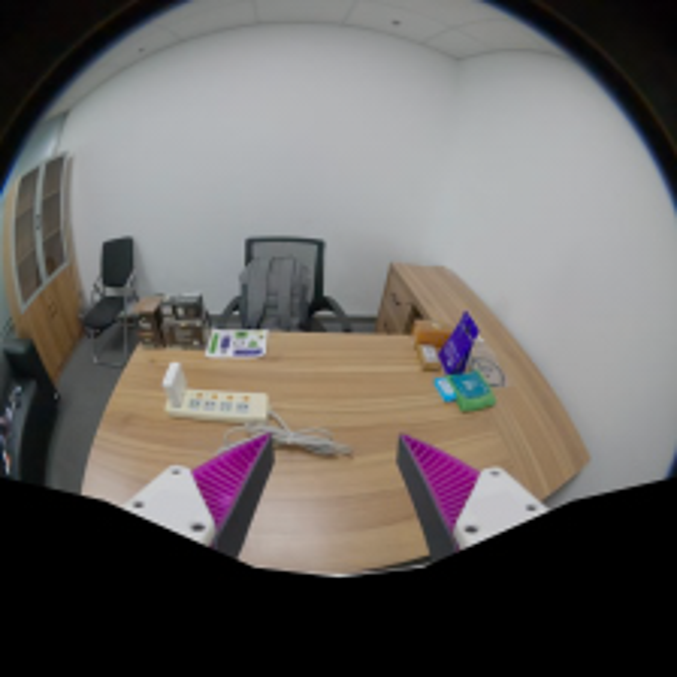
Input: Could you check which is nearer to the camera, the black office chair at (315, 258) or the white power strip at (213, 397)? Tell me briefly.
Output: The white power strip is in front.
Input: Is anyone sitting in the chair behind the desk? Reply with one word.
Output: No
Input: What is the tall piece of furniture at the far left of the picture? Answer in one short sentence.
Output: It is a wooden cabinet with glass-paned upper doors.
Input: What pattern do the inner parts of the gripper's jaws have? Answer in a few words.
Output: Magenta ridges or stripes
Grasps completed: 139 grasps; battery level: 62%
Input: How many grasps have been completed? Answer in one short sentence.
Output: 139 grasps have been completed.
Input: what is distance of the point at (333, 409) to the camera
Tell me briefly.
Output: 0.7m, roughly.
